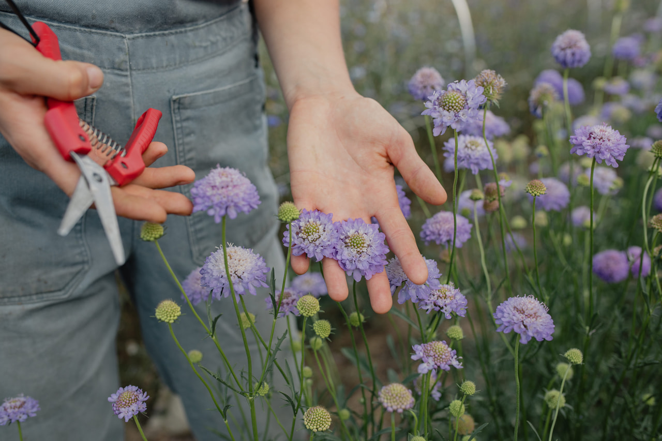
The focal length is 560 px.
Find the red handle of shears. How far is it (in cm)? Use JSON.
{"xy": [59, 108], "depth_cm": 40.2}
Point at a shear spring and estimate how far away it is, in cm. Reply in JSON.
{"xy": [102, 141], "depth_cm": 46.9}
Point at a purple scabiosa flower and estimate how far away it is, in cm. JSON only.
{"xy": [239, 272], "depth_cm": 45.0}
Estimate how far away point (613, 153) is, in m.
0.477
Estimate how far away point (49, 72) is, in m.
0.387
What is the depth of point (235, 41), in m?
0.598
